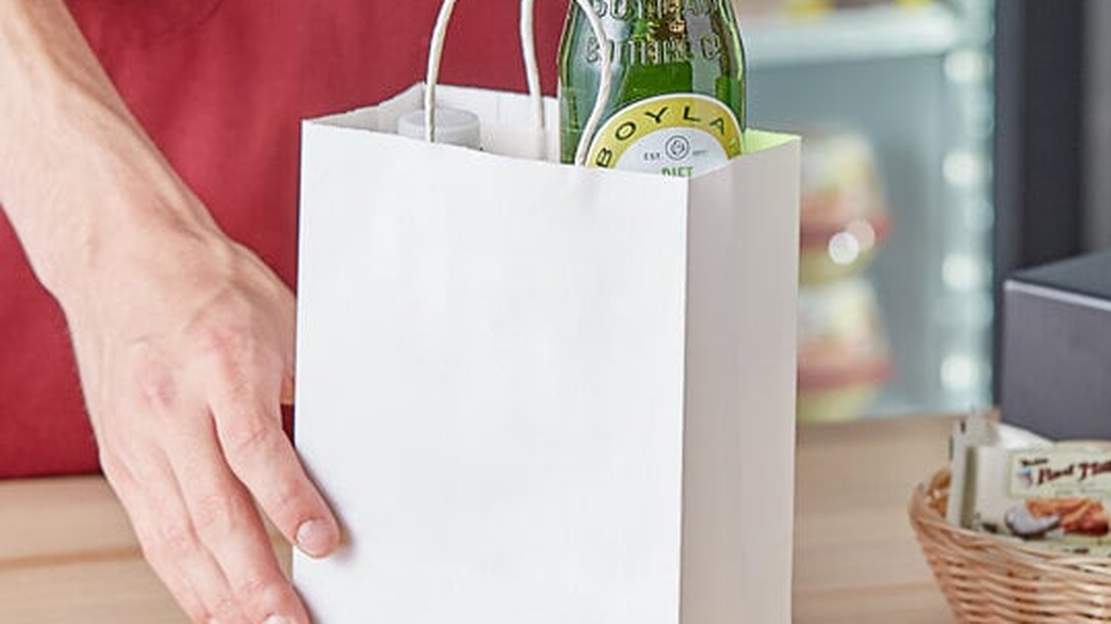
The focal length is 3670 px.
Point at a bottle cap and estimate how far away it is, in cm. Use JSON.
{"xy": [444, 126], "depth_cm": 130.3}
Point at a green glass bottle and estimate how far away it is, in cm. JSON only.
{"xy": [646, 9], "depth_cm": 130.9}
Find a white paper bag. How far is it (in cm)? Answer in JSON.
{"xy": [547, 449], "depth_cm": 125.2}
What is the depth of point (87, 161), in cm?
139.6
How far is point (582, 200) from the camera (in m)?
1.22
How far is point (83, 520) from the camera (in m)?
1.54
